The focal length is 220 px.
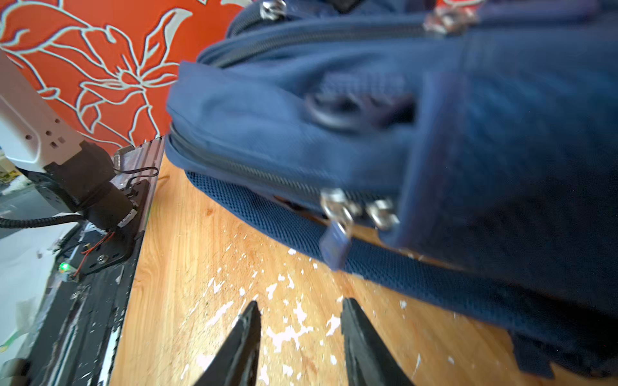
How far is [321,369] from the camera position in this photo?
199 millimetres

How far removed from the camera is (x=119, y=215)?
0.388 metres

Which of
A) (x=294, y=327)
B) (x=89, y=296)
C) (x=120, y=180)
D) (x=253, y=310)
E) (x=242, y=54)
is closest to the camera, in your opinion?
(x=253, y=310)

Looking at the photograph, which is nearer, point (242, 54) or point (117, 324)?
point (242, 54)

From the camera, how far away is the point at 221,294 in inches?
10.62

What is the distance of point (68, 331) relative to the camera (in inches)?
11.10

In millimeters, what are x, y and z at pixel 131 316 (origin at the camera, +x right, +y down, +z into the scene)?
(-218, 156, 277)

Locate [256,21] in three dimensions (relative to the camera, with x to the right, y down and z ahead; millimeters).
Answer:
(-27, -90, 127)

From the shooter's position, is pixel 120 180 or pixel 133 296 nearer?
pixel 133 296

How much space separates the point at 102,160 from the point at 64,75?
1.144 feet

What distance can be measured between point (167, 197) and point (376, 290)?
1.351ft

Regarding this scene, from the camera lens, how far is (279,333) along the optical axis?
227 millimetres

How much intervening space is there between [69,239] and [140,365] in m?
0.315

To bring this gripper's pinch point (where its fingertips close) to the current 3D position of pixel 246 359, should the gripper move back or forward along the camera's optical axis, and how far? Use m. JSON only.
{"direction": "back", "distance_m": 0.024}

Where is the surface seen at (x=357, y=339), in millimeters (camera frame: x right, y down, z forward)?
(18, 46, 69)

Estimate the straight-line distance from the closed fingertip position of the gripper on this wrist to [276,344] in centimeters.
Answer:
16.3

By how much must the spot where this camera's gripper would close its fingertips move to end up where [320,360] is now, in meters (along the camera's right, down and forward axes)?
(0.019, 0.103, 0.109)

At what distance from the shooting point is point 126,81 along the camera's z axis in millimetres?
554

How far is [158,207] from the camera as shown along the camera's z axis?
418 millimetres

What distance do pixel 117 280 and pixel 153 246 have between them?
0.201 ft

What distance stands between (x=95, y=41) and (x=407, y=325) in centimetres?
77.5

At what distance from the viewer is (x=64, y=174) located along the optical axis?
0.302m

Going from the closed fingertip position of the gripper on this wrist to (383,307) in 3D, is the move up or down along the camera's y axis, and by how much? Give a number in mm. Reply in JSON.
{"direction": "down", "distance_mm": 66}

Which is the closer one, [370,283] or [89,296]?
[370,283]

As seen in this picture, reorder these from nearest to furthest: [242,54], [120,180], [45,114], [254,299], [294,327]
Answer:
[242,54] → [294,327] → [254,299] → [45,114] → [120,180]

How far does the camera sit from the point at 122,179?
1.710 ft

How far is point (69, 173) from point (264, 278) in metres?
0.313
